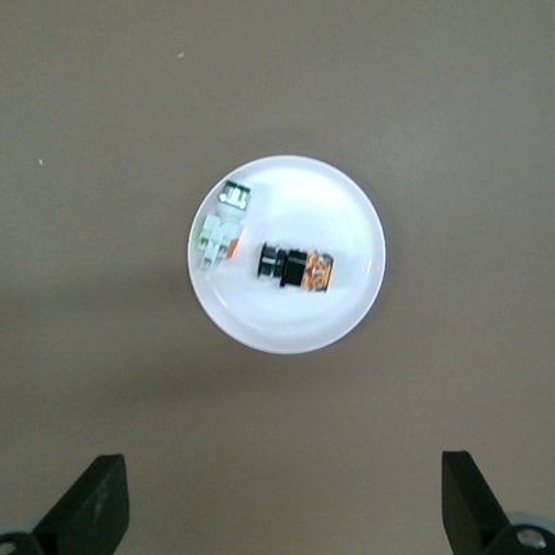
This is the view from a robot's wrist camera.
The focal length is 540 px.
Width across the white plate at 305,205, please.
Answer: Approximately 18.4 cm.
